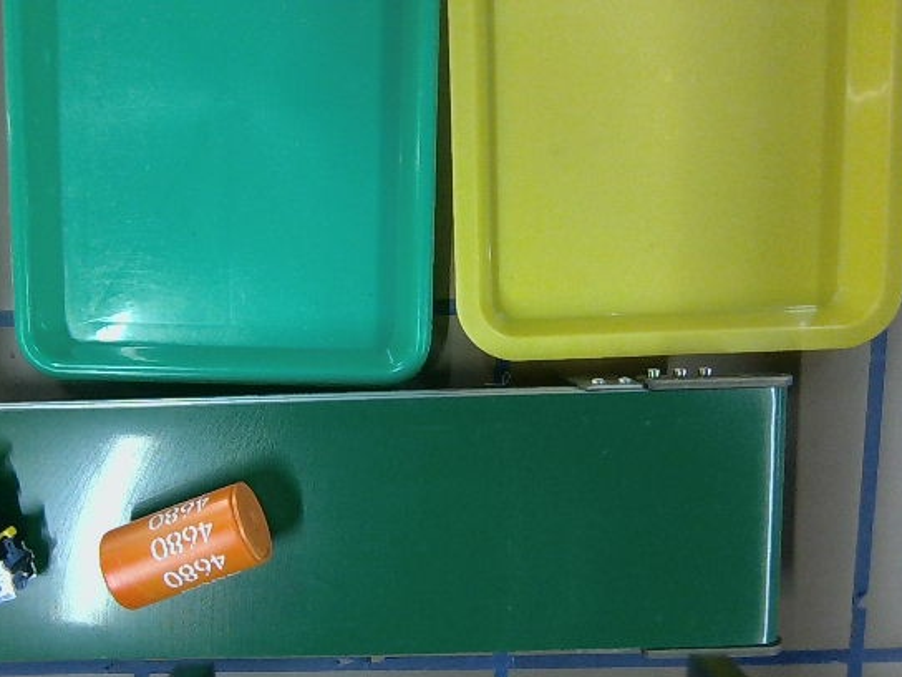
Give the lateral move that would center the gripper on the orange cylinder.
=> Left 4.3 inches.
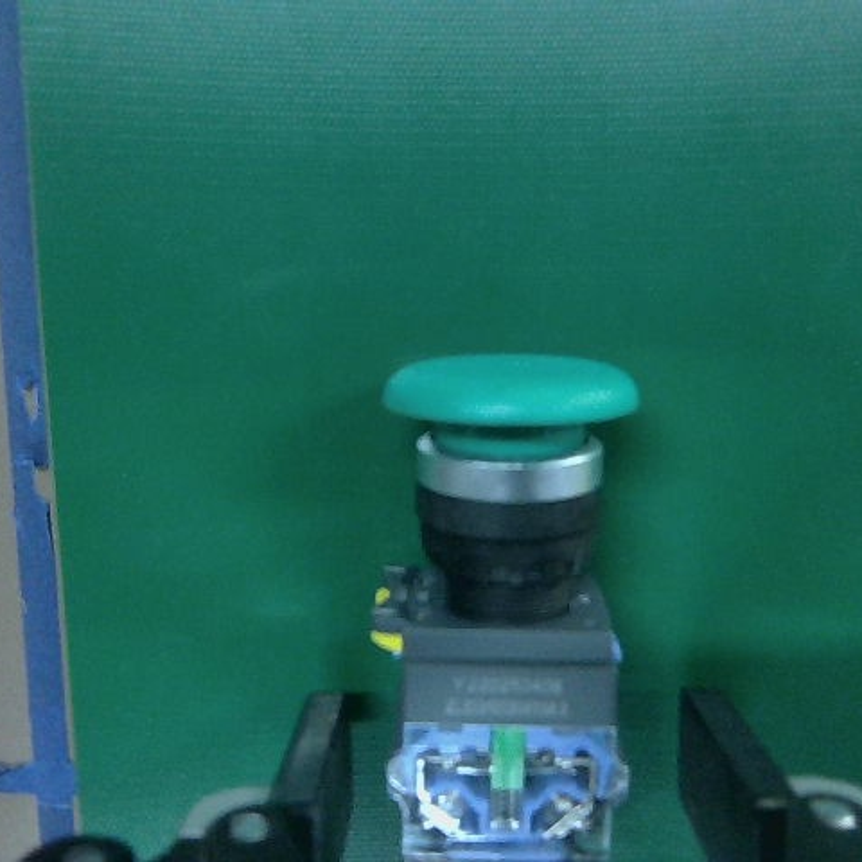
Give the lateral move that would center the gripper on the green-capped push-button switch seen at <492, 404>.
=> Left 0.2 inches.
